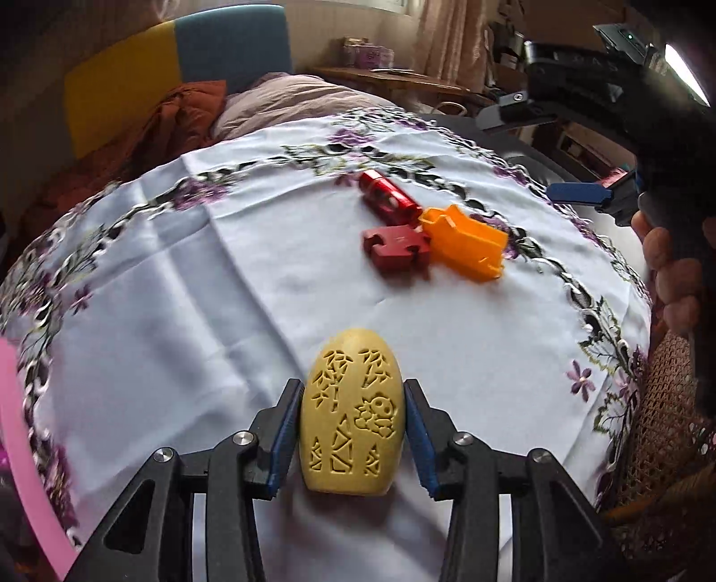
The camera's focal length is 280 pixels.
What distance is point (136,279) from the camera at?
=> 15.8 centimeters
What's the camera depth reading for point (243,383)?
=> 12.7 centimeters
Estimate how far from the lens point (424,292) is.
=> 17.1 centimeters
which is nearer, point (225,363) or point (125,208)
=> point (225,363)
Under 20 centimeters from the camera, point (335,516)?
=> yes
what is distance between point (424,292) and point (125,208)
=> 31.6 centimeters
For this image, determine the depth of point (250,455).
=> 7.3 centimeters
